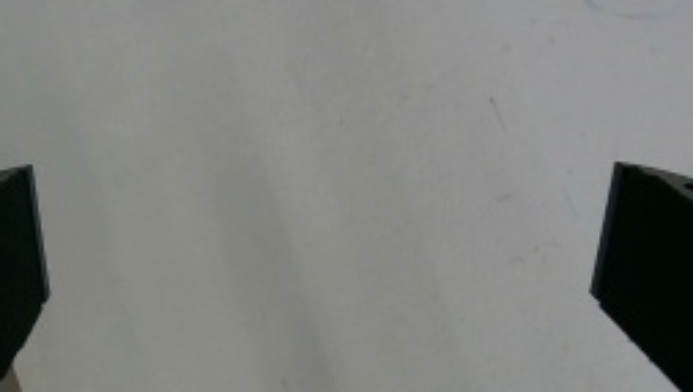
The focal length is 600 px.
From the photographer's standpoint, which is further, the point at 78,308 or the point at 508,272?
the point at 508,272

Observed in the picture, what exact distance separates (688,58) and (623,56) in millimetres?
32

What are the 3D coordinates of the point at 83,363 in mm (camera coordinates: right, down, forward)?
(-109, 70, 239)

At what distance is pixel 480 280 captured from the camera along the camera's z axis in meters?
0.276

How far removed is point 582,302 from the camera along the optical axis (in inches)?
11.20

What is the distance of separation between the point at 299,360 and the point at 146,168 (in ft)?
0.345

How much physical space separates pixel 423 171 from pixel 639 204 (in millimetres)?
180

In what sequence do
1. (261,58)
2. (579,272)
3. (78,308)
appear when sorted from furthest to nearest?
(579,272) → (261,58) → (78,308)

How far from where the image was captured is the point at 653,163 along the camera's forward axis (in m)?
0.297

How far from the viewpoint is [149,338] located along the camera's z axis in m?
0.245

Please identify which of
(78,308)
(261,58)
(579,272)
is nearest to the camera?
(78,308)

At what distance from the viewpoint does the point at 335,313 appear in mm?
262

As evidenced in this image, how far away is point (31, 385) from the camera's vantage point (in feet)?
0.769

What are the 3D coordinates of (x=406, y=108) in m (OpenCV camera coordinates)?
(0.026, -0.040, 0.276)

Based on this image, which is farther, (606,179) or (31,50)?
(606,179)

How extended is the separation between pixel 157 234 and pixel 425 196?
0.119 metres

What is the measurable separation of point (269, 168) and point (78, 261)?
9.2cm

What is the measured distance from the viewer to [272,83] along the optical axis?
0.870 feet

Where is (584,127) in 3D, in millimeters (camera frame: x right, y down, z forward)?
(108, -32, 292)

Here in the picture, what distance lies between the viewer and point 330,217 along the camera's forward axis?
0.265 meters

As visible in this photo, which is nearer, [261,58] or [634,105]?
[261,58]

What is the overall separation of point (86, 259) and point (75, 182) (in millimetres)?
34

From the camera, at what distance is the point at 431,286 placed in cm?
27.1
